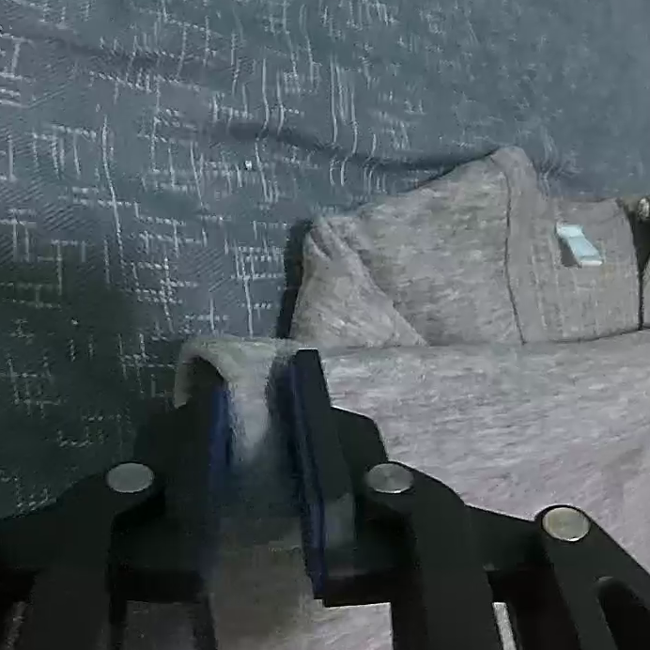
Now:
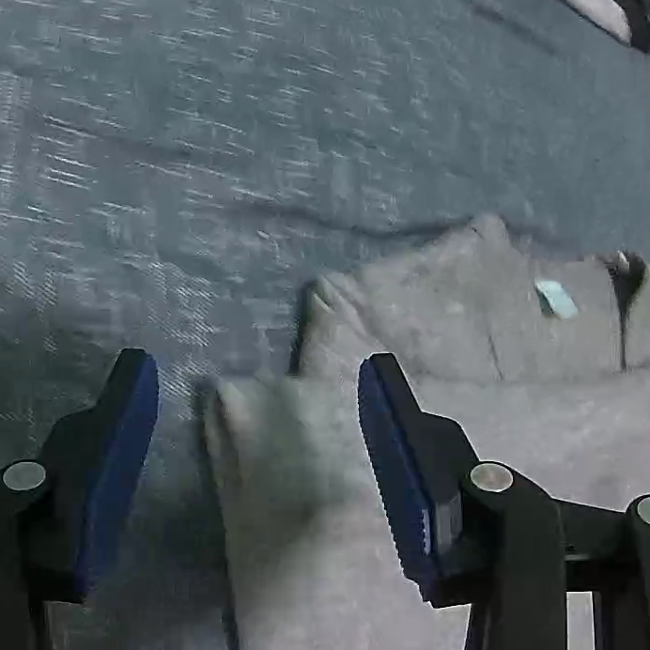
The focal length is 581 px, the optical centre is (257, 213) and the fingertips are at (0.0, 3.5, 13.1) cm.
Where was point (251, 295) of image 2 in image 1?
[232, 239]
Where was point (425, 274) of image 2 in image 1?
[440, 214]
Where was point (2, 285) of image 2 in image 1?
out of view
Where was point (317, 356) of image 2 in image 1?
[310, 316]
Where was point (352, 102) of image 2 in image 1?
[354, 11]
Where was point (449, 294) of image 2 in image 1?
[468, 238]
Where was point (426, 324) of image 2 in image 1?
[443, 274]
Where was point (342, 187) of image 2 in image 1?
[343, 107]
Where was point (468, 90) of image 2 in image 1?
[481, 6]
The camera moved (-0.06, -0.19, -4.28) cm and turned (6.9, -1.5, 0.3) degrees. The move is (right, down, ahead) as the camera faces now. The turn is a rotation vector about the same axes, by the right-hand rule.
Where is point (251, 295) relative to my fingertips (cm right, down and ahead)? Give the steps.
In image 1: (232, 239)
Lens distortion: small
With the camera's turn undone = (232, 239) rotated by (-6.9, 1.5, -0.3) degrees = (247, 310)
Parallax in y = 310 - 295 = 15 px
Pixels from centre = 310 - 213 = 97 px
Depth = (focal length * move down - pixels from centre * move ahead) / parallax = (581 * (-0.19) - 97 * (-4.28)) / 15 = (-110.39 - (-415.16)) / 15 = 304.77 / 15 = 20.3 cm
Right of the camera = (x - centre x) * depth / focal length = (251 - 257) * 20.3 / 581 = -0.2 cm
Down from the camera = (y - centre y) * depth / focal length = (295 - 213) * 20.3 / 581 = 2.9 cm
Offset = (right, down, depth) - fingertips = (-0.2, 2.9, 20.3) - (0.0, 3.5, 13.1) = (-0.2, -0.6, 7.2) cm
Would the fingertips close on that exact spot? no
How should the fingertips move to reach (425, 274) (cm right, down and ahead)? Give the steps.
In image 1: (440, 214)
Lens distortion: small
With the camera's turn undone = (440, 214) rotated by (-6.9, 1.5, -0.3) degrees = (459, 284)
Parallax in x = 459 - 425 = 34 px
Pixels from centre = 459 - 257 = 202 px
Depth = (focal length * move right - pixels from centre * move ahead) / parallax = (581 * (-0.06) - 202 * (-4.28)) / 34 = (-34.86 - (-864.56)) / 34 = 829.7 / 34 = 24.4 cm
Right of the camera ≈ 7.3 cm
Down from the camera ≈ 2.7 cm
Offset = (right, down, depth) - fingertips = (7.3, 2.7, 24.4) - (0.0, 3.5, 13.1) = (7.3, -0.8, 11.3) cm
Would the fingertips close on that exact spot? no
